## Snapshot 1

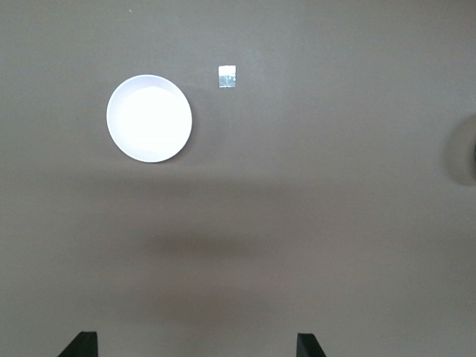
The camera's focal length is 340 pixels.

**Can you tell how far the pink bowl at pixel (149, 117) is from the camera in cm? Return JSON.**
{"answer_cm": 51.4}

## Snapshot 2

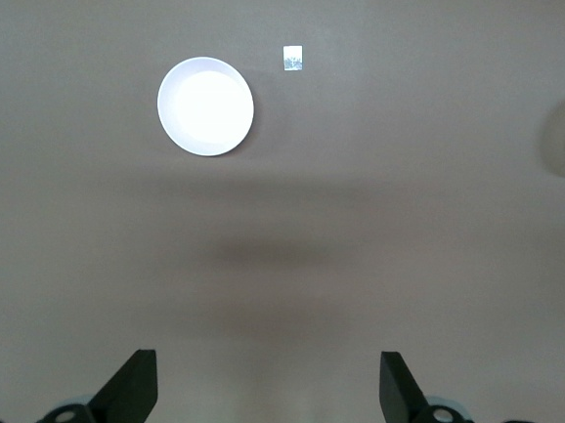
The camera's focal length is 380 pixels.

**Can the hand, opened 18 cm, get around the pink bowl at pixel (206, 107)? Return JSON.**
{"answer": true}

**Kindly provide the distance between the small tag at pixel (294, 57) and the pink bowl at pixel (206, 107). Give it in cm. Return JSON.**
{"answer_cm": 13.4}

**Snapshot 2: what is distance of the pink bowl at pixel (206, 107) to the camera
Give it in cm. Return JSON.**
{"answer_cm": 51.3}

